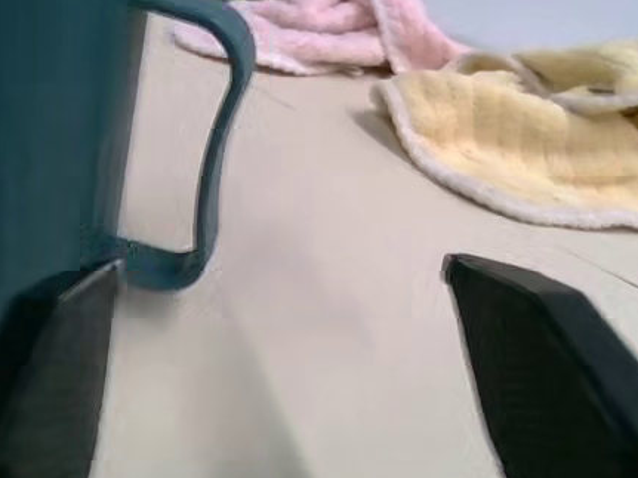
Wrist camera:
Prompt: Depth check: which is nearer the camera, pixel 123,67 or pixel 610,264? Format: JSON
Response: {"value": "pixel 123,67"}

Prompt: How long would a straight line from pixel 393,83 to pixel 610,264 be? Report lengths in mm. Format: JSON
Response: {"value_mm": 150}

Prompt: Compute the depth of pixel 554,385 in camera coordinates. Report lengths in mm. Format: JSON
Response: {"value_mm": 70}

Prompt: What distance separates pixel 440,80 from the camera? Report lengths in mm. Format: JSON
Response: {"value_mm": 336}

